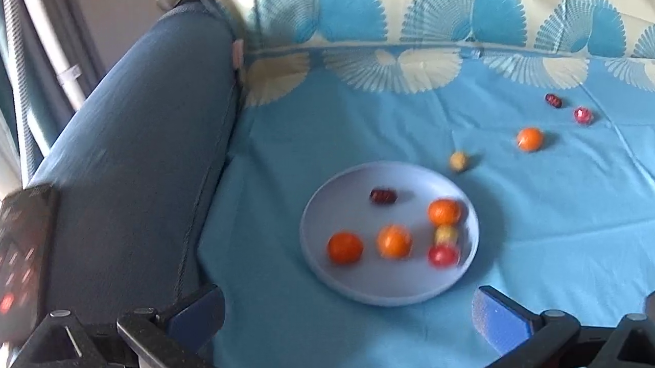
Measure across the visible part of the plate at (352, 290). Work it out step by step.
Physical span ≈ 19.6 cm
Opposite edges: (303, 212), (475, 255)
Apparent span = √((475 - 303)² + (255 - 212)²) = 177 px
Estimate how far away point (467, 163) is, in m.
0.507
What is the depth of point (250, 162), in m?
0.531
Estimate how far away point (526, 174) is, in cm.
49.0
